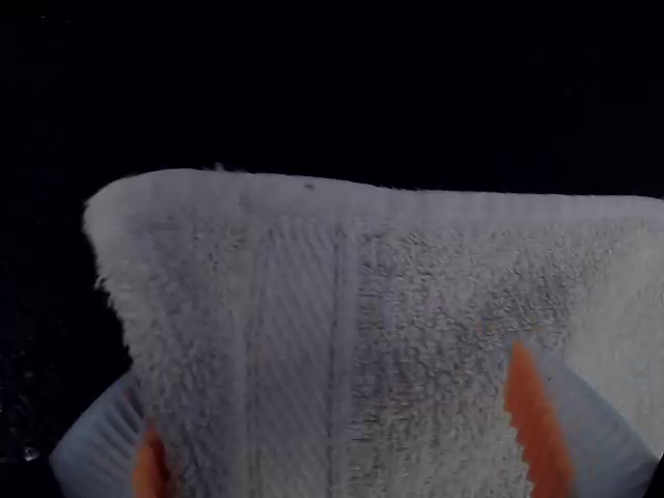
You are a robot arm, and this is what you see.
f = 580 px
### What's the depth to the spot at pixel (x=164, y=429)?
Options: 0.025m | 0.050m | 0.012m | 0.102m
0.102m

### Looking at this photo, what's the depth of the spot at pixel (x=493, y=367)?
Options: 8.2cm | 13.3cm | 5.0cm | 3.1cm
13.3cm

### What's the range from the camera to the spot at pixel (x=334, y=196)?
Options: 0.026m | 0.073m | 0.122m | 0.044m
0.122m

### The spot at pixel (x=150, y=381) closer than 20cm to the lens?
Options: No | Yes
Yes

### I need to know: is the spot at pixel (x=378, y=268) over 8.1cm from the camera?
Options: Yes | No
Yes

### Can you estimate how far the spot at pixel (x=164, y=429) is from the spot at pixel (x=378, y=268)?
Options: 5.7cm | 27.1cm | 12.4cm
5.7cm

